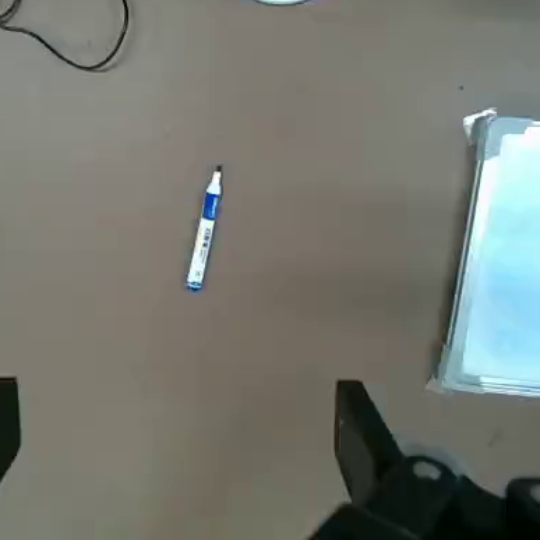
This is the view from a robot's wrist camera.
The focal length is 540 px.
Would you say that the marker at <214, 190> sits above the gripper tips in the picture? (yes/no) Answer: Yes.
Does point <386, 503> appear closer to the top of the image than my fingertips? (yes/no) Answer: No.
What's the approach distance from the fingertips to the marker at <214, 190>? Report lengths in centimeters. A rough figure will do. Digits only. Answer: 42
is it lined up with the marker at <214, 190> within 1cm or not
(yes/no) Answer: No.
